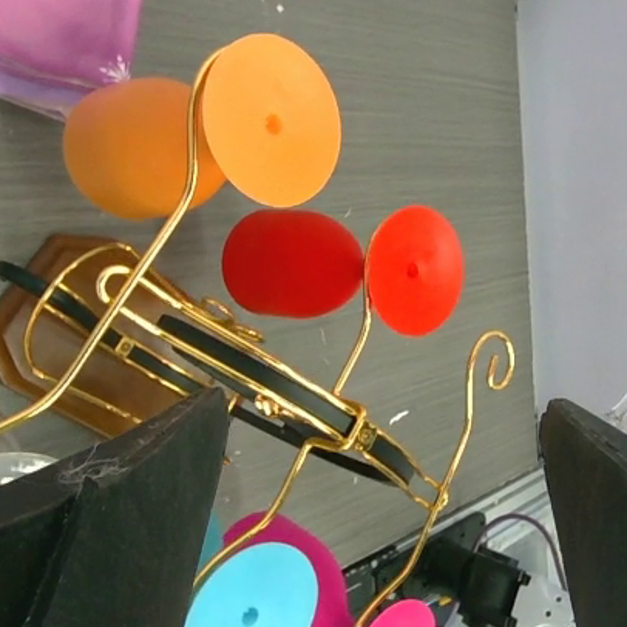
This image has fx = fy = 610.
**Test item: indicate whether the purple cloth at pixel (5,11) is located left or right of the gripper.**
I'm going with left.

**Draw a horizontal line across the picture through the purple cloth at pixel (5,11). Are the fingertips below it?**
Yes.

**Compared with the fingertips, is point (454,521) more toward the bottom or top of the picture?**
Point (454,521) is closer to the bottom edge than the fingertips.

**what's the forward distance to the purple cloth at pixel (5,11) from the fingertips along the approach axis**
About 0.351 m along the axis.

